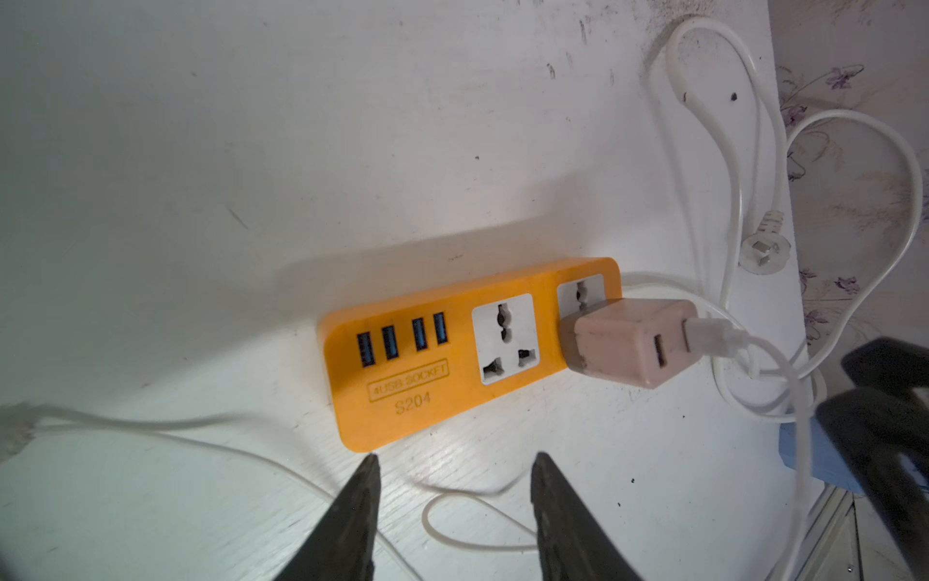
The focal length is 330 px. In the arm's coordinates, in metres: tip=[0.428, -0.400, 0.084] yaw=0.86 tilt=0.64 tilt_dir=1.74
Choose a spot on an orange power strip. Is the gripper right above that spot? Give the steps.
Orange power strip: pixel (424, 354)
Where the gripper would land: (416, 420)
Error right in the picture ≈ 0.003 m
Error up in the picture ≈ 0.025 m
Picture right, in the arm's axes = (cos(yaw), sin(yaw)) = (cos(0.86), sin(0.86)) = (0.652, 0.758)
Picture up, in the arm's axes = (-sin(yaw), cos(yaw)) = (-0.758, 0.652)
Move = error right × picture right + error up × picture up = 0.003 × (0.652, 0.758) + 0.025 × (-0.758, 0.652) = (-0.017, 0.019) m
Target = tip + move = (0.428, -0.400) + (-0.017, 0.019) = (0.411, -0.381) m
Length of the move = √((-0.017)² + 0.019²) = 0.025 m
Lined up (within 0.02 m)? 0.025 ≥ 0.02, so no
